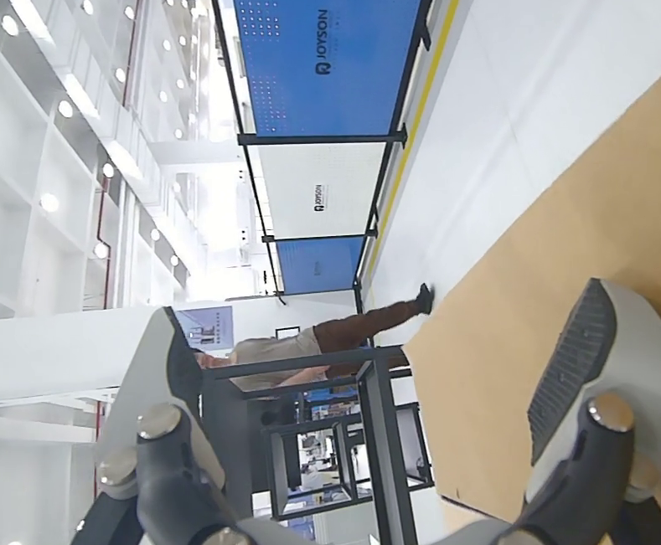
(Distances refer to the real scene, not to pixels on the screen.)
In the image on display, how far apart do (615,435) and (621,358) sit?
0.58 inches

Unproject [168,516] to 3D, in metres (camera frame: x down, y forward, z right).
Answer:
(0.039, 0.068, -0.025)

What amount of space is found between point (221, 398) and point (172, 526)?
82.6 centimetres

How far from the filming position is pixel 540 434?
0.082m

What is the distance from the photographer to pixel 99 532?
3.00 inches

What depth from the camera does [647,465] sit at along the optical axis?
6.6 cm

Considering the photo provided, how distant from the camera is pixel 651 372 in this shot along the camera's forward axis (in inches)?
2.65

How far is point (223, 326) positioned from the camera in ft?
15.402

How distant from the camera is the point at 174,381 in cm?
9.9

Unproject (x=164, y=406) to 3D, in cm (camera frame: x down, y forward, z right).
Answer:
(2.7, 8.6, -3.2)

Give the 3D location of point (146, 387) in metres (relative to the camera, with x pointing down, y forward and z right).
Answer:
(0.026, 0.096, -0.040)

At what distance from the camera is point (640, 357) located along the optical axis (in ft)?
0.224

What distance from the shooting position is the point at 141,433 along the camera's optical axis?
81mm

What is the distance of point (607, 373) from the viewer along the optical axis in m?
0.069
